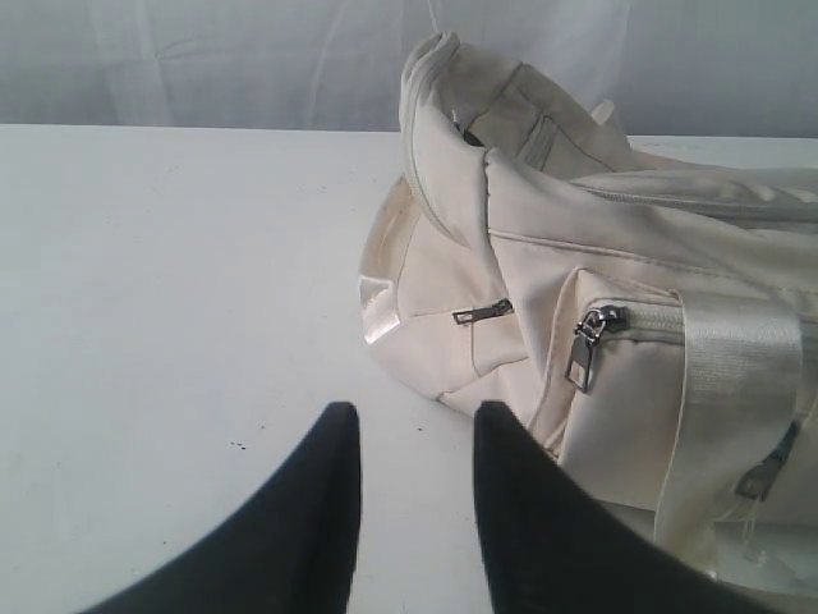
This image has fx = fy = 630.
Q: from the fingertips, is the bag near (569, 275) under 300 millimetres away
Write 1 for yes and 0 for no.
A: 1
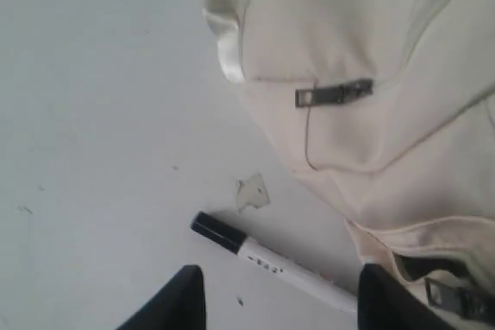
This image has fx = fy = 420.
Q: from the fingertips, is the zipper slider near (341, 93) under 200 millimetres away
Write 1 for yes and 0 for no.
A: 1
